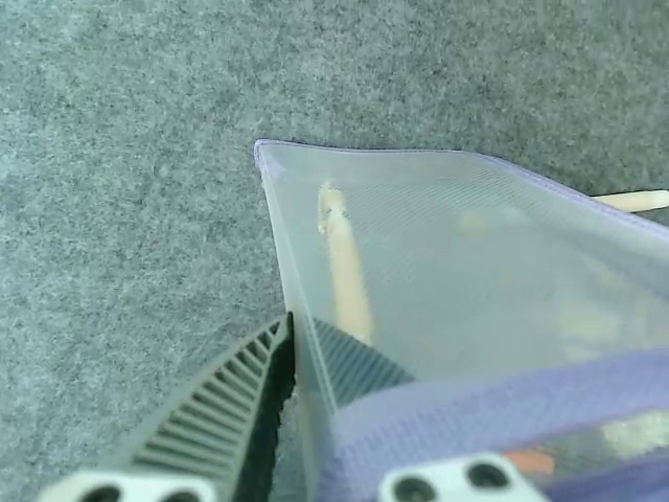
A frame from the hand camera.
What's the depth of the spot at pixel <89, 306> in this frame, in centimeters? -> 24.5
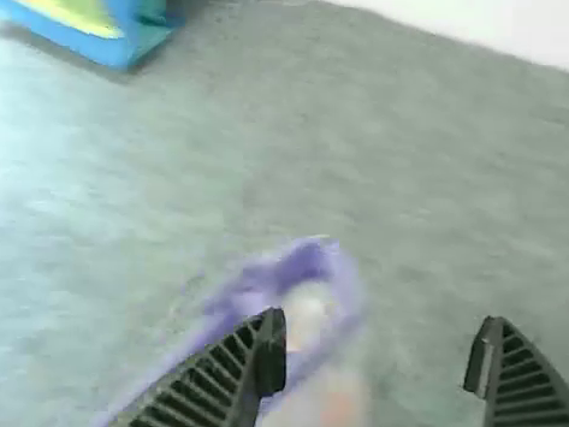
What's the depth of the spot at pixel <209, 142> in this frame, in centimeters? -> 46.4
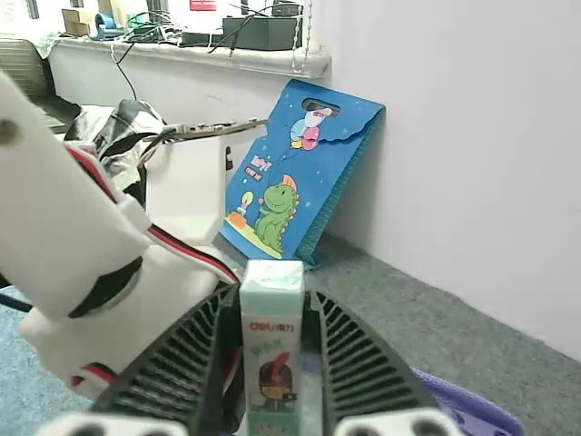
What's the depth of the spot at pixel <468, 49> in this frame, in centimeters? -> 44.8
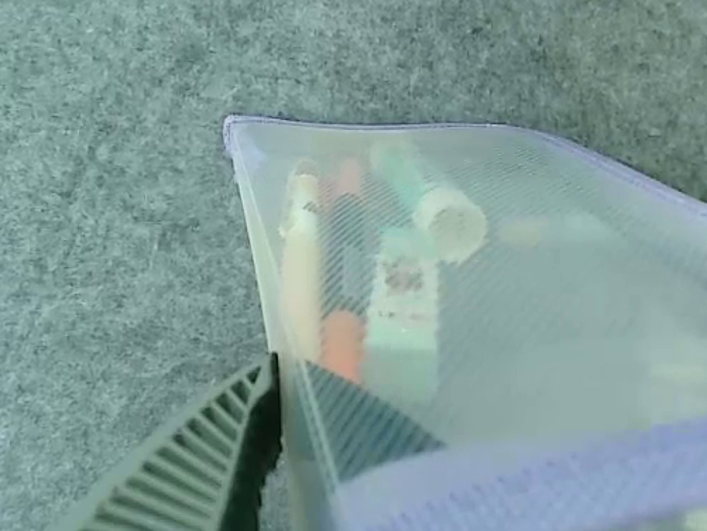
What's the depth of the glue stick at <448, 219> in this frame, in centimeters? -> 22.1
